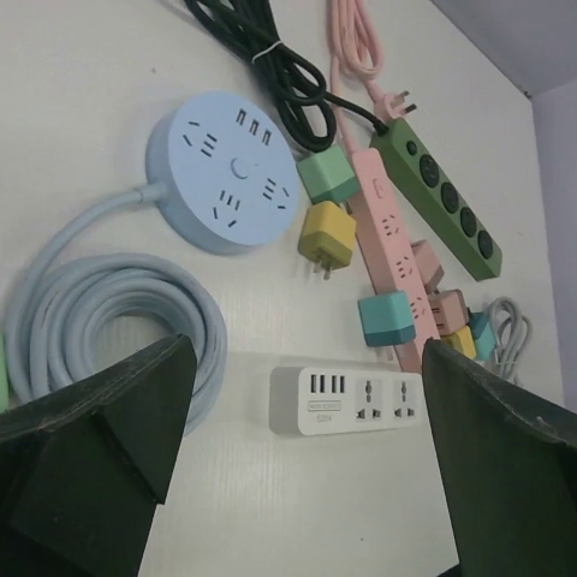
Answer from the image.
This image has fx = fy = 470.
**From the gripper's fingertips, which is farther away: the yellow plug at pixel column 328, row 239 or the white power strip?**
yellow plug

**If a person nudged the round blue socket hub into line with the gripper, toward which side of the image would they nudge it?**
right

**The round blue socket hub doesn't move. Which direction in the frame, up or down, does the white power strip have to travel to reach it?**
up

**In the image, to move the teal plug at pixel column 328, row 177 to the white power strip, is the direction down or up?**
down

